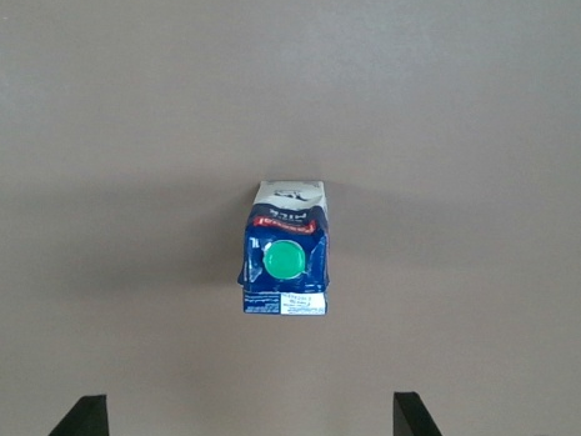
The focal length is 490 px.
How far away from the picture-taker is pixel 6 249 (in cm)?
60.9

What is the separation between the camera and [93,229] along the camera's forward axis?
0.60 metres

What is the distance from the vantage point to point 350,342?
63.5 cm

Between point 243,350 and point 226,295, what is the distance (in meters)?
0.08

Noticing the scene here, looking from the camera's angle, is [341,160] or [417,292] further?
[417,292]

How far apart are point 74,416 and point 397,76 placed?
0.51 metres

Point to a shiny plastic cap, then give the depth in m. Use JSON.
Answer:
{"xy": [285, 259], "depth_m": 0.395}

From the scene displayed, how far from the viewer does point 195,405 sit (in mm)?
660

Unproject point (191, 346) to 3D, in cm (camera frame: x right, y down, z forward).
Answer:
(-13.2, 17.2, 63.9)

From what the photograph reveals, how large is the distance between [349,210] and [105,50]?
341mm

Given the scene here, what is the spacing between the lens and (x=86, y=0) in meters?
0.54

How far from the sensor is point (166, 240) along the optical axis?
0.60 meters

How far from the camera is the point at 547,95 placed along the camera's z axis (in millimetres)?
560

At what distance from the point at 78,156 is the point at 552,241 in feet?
1.95

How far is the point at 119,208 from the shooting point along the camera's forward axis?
59.6 centimetres

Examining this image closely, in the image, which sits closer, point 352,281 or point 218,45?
point 218,45

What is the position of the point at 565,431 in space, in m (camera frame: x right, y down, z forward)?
(0.381, 0.296, 0.665)
